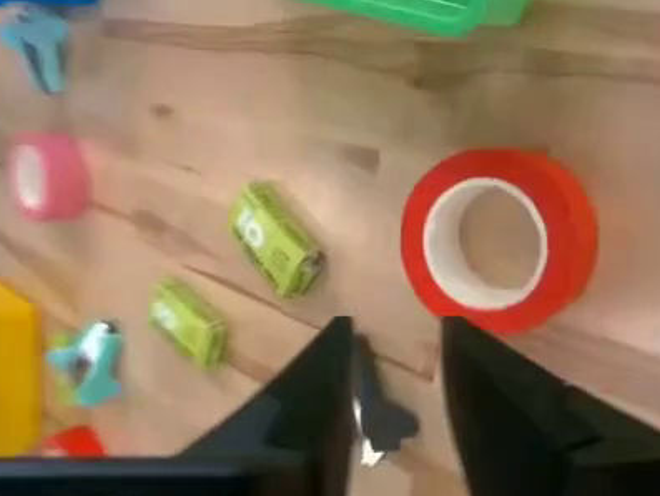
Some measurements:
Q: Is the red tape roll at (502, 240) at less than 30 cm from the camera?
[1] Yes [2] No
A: 1
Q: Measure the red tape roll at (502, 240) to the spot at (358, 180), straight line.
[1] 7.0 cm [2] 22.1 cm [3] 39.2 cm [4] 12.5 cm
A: 1
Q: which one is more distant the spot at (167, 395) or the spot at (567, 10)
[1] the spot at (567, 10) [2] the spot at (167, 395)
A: 2
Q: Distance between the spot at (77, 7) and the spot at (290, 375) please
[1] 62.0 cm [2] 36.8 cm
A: 2
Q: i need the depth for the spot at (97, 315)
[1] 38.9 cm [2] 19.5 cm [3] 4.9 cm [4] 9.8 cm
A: 1
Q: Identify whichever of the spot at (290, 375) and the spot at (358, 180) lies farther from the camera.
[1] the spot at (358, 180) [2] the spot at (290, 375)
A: 1
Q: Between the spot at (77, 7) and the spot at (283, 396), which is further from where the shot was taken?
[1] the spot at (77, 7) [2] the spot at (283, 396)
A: 1
